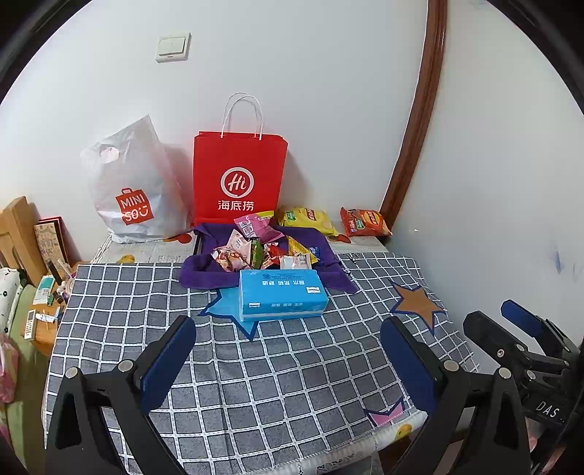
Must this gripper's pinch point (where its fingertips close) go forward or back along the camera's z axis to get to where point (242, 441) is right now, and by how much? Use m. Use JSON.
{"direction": "forward", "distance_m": 0.085}

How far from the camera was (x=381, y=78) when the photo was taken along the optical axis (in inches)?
19.98

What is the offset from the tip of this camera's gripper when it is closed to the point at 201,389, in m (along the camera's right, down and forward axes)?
(-0.124, 0.161, 0.133)

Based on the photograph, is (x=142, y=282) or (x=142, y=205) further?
(x=142, y=205)

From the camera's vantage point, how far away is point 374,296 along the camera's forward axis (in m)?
0.499

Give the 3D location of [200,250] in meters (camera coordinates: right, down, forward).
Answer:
(-0.213, -0.009, 0.519)

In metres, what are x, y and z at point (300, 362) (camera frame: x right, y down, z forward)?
(0.020, 0.174, 0.331)

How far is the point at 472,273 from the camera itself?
1.572 ft

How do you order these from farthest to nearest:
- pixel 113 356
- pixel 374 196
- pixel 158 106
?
pixel 374 196, pixel 158 106, pixel 113 356

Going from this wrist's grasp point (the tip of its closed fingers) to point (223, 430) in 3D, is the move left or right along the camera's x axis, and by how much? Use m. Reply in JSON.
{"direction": "left", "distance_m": 0.086}

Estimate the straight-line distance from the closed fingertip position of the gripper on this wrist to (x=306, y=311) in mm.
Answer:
286

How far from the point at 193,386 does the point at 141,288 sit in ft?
0.797

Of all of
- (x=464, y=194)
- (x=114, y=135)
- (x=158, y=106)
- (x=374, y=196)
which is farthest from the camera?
(x=374, y=196)

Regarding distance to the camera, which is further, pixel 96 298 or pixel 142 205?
pixel 142 205

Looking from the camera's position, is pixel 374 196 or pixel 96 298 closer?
pixel 96 298

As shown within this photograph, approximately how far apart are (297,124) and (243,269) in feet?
1.432

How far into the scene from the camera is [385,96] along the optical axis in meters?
0.551

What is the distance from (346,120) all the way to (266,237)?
0.442 metres

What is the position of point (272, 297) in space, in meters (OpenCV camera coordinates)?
(-0.027, 0.074, 0.378)

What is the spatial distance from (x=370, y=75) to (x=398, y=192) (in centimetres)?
44.6

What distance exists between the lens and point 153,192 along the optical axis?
44.9cm

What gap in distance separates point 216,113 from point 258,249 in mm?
387

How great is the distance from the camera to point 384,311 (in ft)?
1.519

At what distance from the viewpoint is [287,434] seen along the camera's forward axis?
23.6 cm

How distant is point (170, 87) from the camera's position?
0.405 metres

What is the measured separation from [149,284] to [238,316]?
0.206 metres

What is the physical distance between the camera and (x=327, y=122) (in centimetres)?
58.6
